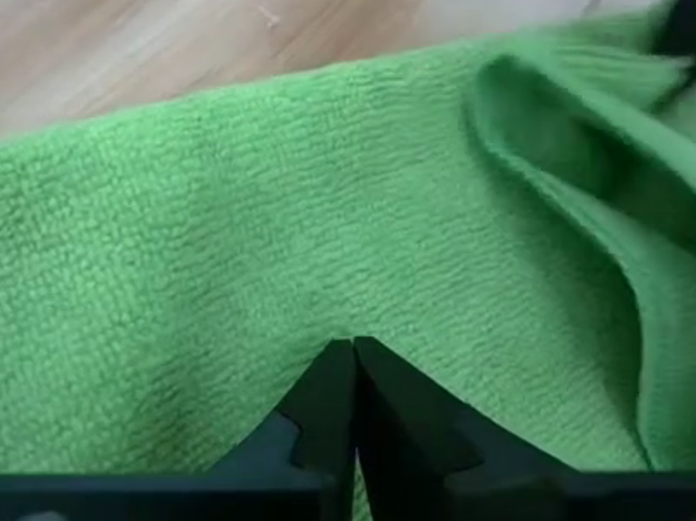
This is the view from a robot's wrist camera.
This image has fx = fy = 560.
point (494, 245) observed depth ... 13.2 cm.
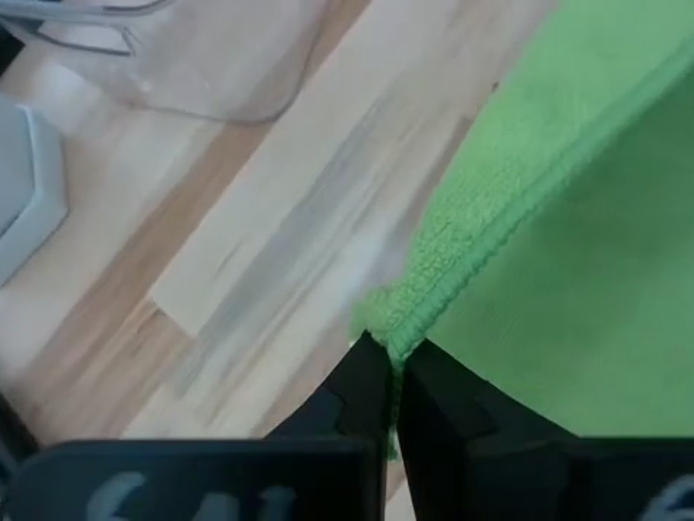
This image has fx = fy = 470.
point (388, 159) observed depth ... 25.3 cm.
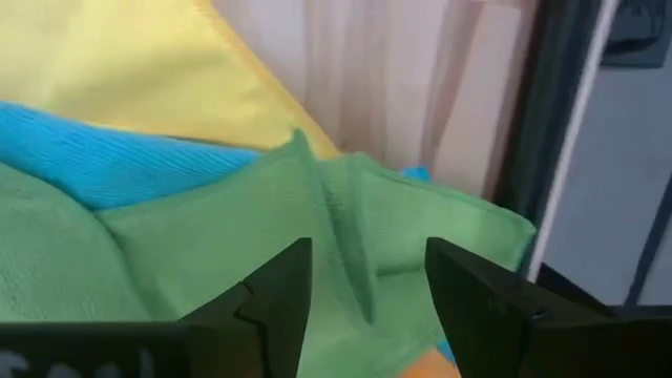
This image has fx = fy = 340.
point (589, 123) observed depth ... 19.6 cm.
